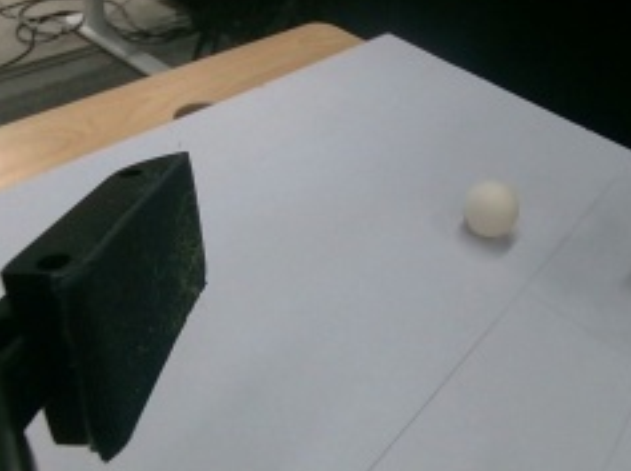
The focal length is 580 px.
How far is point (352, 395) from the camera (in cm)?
30.7
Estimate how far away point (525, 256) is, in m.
0.414
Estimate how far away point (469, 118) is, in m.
0.552
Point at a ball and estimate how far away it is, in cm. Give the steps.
Position in the image: (491, 208)
Opposite edges: (491, 179), (491, 240)
Apparent size = 240 - 179 = 61 px
Physical size: about 4.3 cm
Depth = focal length * physical size / apparent size = 580 * 4.3 / 61 = 40.9 cm
